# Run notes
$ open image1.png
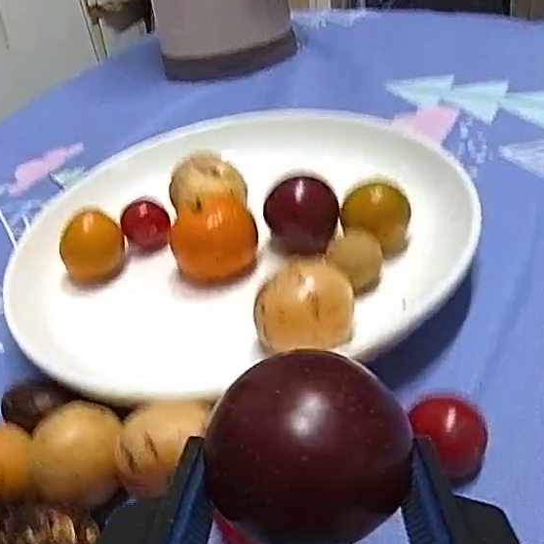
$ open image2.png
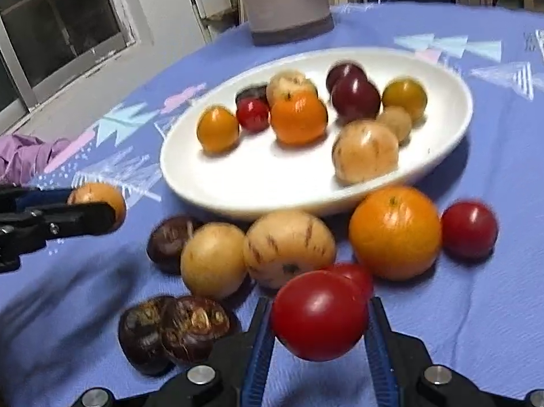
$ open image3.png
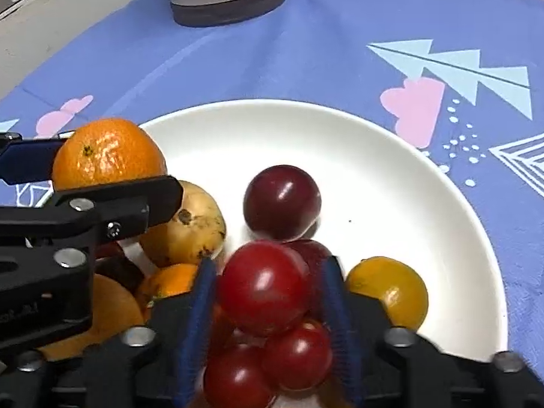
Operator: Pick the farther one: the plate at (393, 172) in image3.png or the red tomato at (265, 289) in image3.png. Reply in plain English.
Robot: The plate, by depth.
